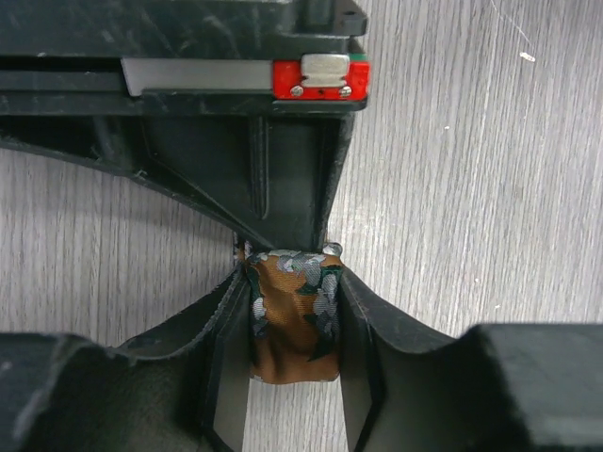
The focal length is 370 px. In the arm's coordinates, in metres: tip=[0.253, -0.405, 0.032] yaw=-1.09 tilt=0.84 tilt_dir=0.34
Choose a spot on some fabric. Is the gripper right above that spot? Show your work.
Fabric: at (294, 315)
Spot straight below the gripper: (294, 273)
Error right in the picture ~ -0.003 m
Error up in the picture ~ -0.011 m
Picture right, in the arm's axes = (cos(yaw), sin(yaw)) = (cos(-1.09), sin(-1.09)) = (0.462, -0.887)
Picture up, in the arm's axes = (-sin(yaw), cos(yaw)) = (0.887, 0.462)
Move = error right * picture right + error up * picture up = -0.003 * (0.462, -0.887) + (-0.011) * (0.887, 0.462) = (-0.011, -0.002) m
New position = tip + move = (0.253, -0.405) + (-0.011, -0.002) = (0.242, -0.407) m
Length of the move = sqrt((-0.011)**2 + (-0.002)**2) = 0.011 m
Lined up (within 0.02 m)? 0.011 < 0.02, so yes
